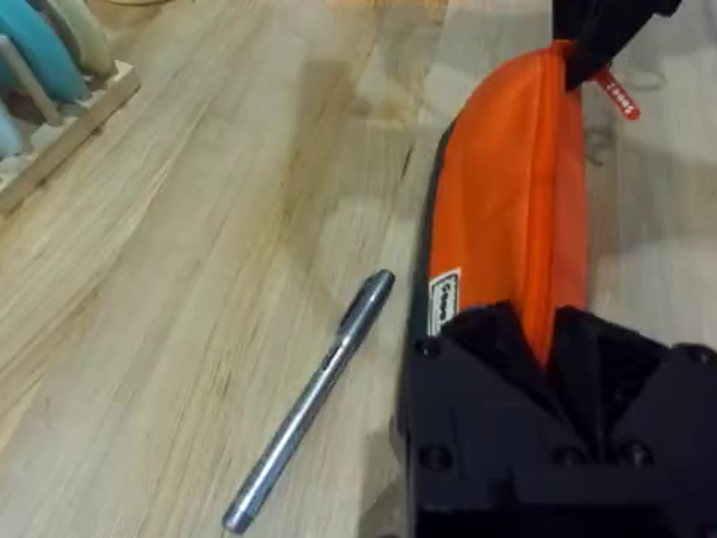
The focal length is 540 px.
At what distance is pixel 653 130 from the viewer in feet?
1.22

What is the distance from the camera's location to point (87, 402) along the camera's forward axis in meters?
0.26

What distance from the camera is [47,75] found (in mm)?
310

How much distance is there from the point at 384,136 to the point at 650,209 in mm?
176

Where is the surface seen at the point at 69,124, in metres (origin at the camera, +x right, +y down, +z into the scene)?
(-0.171, -0.085, 0.336)

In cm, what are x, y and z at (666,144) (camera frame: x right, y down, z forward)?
(21.4, -8.6, 36.4)

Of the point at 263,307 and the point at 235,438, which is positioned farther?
the point at 263,307

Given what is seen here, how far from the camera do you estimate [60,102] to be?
0.33 meters

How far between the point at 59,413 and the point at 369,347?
145mm

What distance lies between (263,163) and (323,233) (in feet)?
0.22

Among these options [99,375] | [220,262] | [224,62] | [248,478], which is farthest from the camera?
[224,62]

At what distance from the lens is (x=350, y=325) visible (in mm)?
273

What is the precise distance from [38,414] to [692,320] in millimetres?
333

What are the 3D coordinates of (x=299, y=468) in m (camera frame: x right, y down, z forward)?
(-0.026, 0.089, 0.244)

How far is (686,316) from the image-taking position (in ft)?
0.95

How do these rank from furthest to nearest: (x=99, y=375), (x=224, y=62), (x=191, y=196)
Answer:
(x=224, y=62), (x=191, y=196), (x=99, y=375)

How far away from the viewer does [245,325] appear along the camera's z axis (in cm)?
28.2

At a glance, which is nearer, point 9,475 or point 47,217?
point 9,475

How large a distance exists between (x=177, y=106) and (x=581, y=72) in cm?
25.3

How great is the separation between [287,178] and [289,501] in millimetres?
185

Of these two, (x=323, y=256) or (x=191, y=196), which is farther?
(x=191, y=196)

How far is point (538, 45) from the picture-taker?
0.42 metres

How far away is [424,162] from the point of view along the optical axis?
1.141ft
